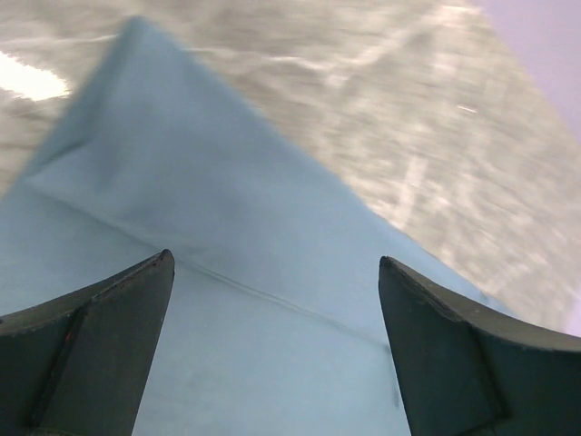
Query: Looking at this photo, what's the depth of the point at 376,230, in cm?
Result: Roughly 38.0 cm.
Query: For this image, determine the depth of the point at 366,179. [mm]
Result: Roughly 356 mm.
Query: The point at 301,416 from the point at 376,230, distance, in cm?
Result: Roughly 22.2 cm.
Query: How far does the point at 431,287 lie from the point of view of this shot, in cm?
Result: Roughly 10.7 cm.
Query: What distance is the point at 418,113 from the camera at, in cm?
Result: Roughly 37.2 cm.
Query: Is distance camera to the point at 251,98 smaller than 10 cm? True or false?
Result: False.
